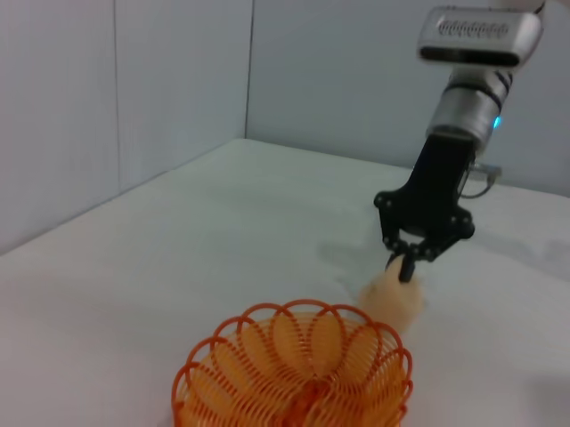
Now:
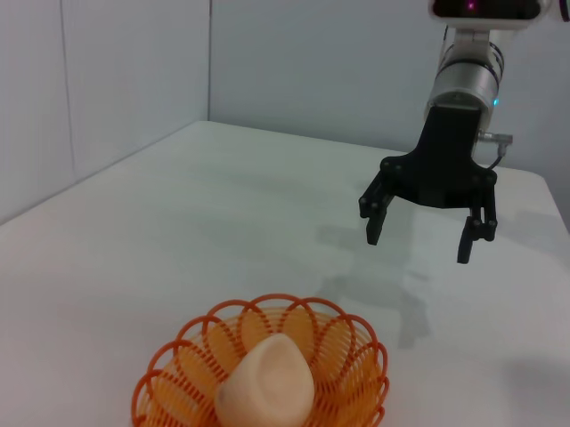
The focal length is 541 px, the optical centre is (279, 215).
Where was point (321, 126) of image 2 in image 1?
[355, 146]
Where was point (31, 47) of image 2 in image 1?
[87, 65]
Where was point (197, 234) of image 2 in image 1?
[232, 243]
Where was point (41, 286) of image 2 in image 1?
[88, 285]
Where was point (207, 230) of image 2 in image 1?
[241, 241]
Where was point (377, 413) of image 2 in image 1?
[400, 411]
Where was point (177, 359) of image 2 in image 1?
[213, 354]
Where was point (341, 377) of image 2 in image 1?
[367, 381]
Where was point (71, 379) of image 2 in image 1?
[114, 370]
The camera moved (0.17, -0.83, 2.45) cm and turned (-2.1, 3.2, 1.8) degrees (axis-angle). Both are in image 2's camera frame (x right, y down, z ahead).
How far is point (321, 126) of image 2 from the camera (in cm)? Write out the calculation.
Match in image 1: (355, 146)
Lens distortion: small
With the camera's turn undone = (355, 146) rotated by (2.1, -3.2, -1.8) degrees = (322, 124)
Parallax in y = 124 - 126 = -2 px, too small to triangulate
Depth by eye ≈ 95.8 cm
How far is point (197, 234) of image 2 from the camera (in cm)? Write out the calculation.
Match in image 1: (232, 243)
Lens distortion: small
With the camera's turn undone = (232, 243) rotated by (2.1, -3.2, -1.8) degrees = (202, 225)
Parallax in y = 225 - 234 = -9 px, too small to triangulate
Depth by eye ≈ 58.3 cm
